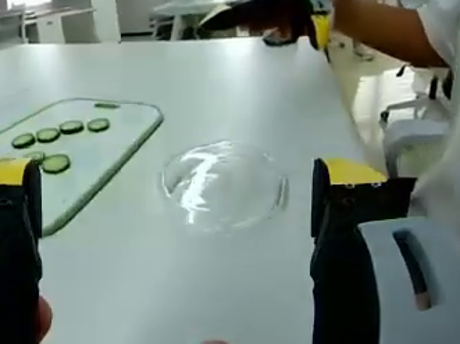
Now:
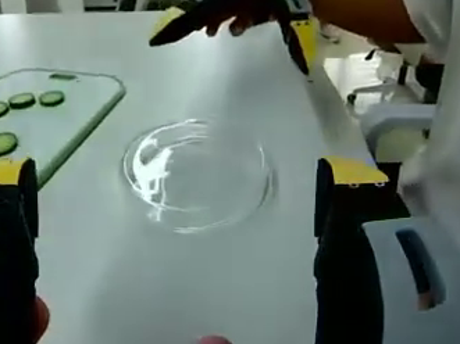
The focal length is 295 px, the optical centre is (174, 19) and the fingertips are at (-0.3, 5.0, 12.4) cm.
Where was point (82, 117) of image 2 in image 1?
[126, 141]
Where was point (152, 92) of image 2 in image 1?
[189, 117]
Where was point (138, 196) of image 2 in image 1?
[173, 207]
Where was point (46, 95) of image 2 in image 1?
[93, 122]
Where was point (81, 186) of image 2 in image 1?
[125, 199]
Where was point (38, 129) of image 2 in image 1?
[87, 151]
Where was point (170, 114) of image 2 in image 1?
[203, 137]
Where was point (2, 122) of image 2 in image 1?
[55, 146]
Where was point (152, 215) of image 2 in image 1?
[184, 223]
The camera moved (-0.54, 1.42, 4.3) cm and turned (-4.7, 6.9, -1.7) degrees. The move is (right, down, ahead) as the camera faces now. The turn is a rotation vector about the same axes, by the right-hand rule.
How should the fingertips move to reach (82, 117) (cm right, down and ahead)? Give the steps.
Same point in image 1: (126, 141)
Lens distortion: too large to triangulate
Estimated depth: about 27.2 cm
Right of the camera: about -9.1 cm
Down from the camera: about 9.8 cm
From the fingertips = (right, down, depth) - fingertips = (-9.1, 9.8, 27.2) - (-0.3, 5.0, 12.4) = (-8.8, 4.8, 14.8) cm
Between the fingers? no
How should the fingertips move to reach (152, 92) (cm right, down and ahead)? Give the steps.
Same point in image 1: (189, 117)
Lens distortion: small
Without the rotation = (189, 117) rotated by (4.7, -6.9, 1.7) degrees = (151, 91)
Parallax in x = 151 - 152 = -1 px, too small to triangulate
Estimated depth: about 33.8 cm
Right of the camera: about -2.6 cm
Down from the camera: about 8.6 cm
From the fingertips = (right, down, depth) - fingertips = (-2.6, 8.6, 33.8) - (-0.3, 5.0, 12.4) = (-2.3, 3.6, 21.4) cm
Between the fingers? no
